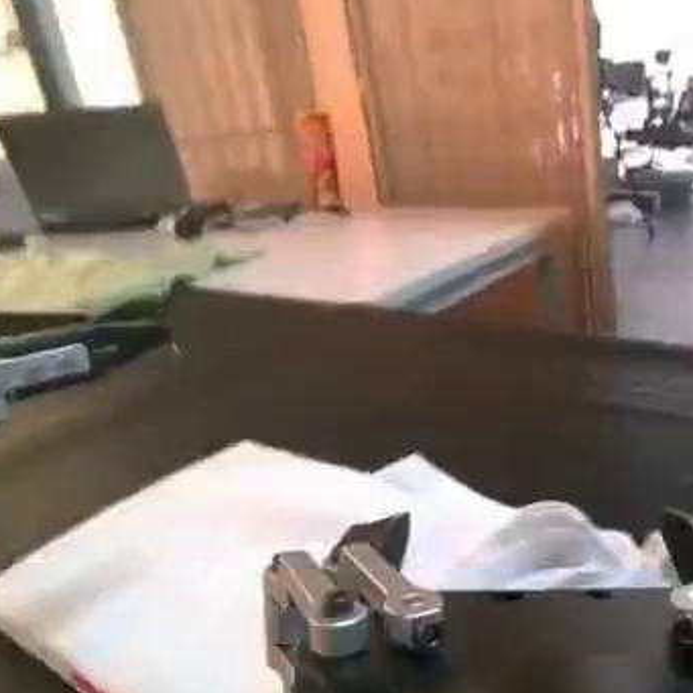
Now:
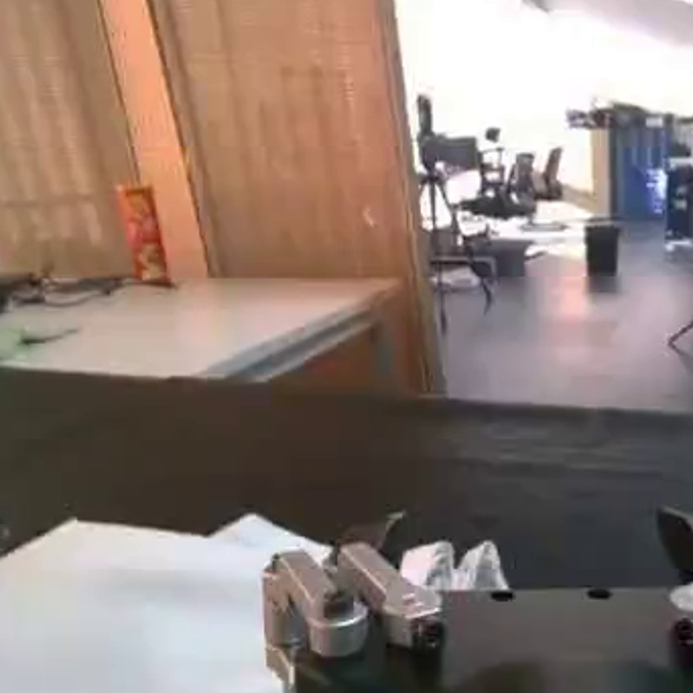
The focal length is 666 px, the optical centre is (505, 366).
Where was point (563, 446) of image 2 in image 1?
out of view
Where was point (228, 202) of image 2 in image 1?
[400, 129]
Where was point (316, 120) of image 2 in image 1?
[489, 39]
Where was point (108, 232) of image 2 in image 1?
[289, 162]
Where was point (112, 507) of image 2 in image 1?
[290, 434]
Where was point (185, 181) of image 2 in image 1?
[360, 109]
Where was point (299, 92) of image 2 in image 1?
[473, 9]
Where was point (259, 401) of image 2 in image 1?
[430, 332]
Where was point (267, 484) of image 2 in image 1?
[440, 423]
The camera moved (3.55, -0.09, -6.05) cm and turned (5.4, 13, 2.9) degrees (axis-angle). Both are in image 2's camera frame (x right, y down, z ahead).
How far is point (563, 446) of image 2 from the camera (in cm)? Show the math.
In image 1: out of view, so can't triangulate
Depth by eye ≈ 55.8 cm
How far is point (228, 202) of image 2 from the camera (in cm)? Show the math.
In image 1: (400, 129)
Lens distortion: small
With the camera's turn undone = (400, 129) rotated by (-5.4, -13, -2.9) degrees = (231, 194)
Shift in y = 194 - 202 = -8 px, too small to triangulate
Depth by eye ≈ 154.9 cm
